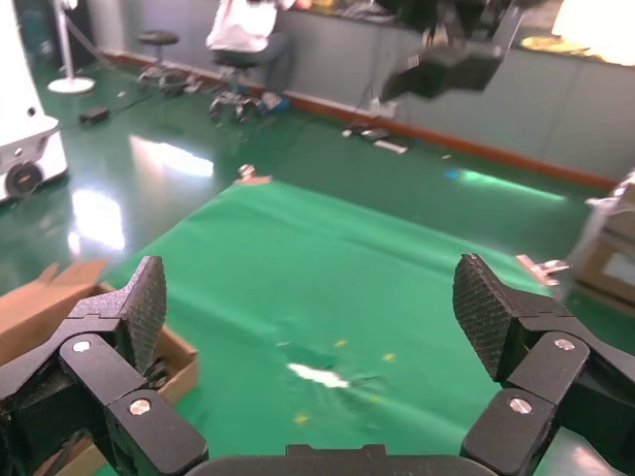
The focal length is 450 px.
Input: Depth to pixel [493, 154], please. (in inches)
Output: about 126.2 inches
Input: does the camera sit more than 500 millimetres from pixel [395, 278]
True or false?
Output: true
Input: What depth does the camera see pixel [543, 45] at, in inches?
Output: about 110.7 inches
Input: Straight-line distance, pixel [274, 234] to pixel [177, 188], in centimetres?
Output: about 189.7 centimetres
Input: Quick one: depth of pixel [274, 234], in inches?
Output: about 30.0 inches
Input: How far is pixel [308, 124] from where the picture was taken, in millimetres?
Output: about 3506 millimetres
